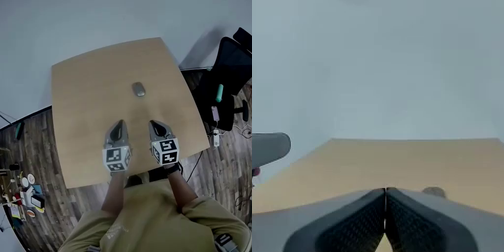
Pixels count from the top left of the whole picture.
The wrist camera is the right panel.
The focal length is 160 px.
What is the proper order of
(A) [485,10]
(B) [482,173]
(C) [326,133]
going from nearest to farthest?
1. (B) [482,173]
2. (A) [485,10]
3. (C) [326,133]

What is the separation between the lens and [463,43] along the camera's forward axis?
2.205ft

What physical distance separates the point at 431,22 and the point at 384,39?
0.857ft

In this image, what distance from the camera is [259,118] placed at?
1.24 m

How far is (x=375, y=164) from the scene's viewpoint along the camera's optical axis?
26.87 inches

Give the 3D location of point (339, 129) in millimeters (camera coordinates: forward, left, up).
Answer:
(1010, 246, -25)

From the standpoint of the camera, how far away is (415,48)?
75.2cm

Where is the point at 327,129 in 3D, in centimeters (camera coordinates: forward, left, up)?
(104.0, 33.8, -2.7)

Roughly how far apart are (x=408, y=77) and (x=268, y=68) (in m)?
1.07

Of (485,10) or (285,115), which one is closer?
(485,10)

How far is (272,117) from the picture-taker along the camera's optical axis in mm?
1178

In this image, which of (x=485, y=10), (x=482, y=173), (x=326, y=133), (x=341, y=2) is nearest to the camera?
(x=482, y=173)

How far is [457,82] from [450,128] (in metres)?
0.25

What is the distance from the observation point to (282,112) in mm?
1129

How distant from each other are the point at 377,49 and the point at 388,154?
0.56 m

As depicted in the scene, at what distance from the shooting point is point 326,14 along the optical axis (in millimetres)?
831

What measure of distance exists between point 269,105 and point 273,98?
8.8 centimetres

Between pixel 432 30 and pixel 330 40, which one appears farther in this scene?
pixel 330 40

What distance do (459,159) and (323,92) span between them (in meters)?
0.86

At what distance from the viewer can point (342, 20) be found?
2.674 ft

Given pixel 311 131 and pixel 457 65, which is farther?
pixel 311 131

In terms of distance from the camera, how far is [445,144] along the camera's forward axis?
0.78 metres

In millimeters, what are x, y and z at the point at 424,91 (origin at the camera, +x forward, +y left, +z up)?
(799, -245, 179)
